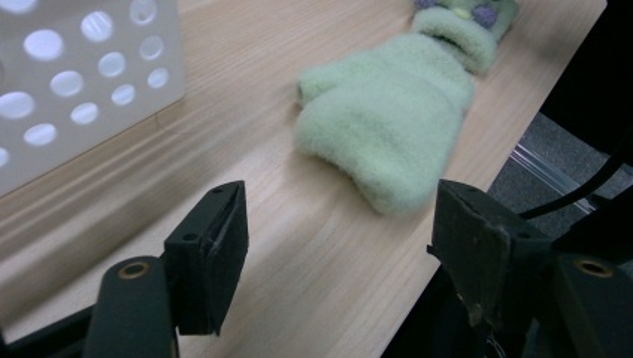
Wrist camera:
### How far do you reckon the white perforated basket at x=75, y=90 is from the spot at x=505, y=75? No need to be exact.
25 centimeters.

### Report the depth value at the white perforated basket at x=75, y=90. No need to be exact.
11 centimeters.

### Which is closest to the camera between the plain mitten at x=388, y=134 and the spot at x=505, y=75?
The plain mitten at x=388, y=134.

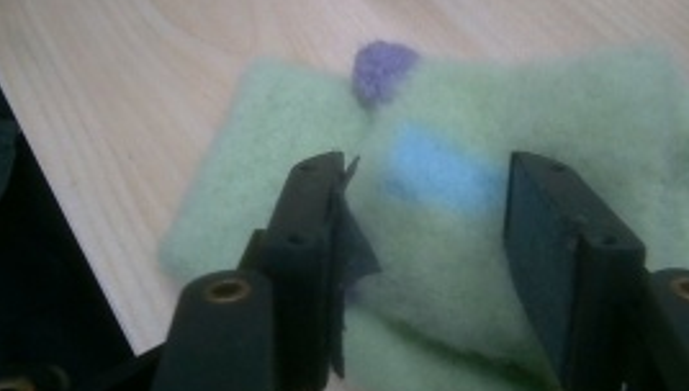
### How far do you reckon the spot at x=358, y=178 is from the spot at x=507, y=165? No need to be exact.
3 centimeters.

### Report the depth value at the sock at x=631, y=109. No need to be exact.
11 centimeters.

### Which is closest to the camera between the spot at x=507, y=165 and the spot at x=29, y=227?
The spot at x=507, y=165.

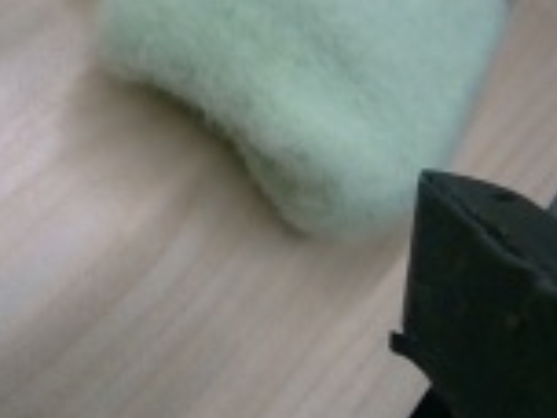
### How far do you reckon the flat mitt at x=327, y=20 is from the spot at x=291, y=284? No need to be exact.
5 centimeters.

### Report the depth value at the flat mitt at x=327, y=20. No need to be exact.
14 centimeters.

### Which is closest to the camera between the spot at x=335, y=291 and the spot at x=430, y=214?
The spot at x=430, y=214.

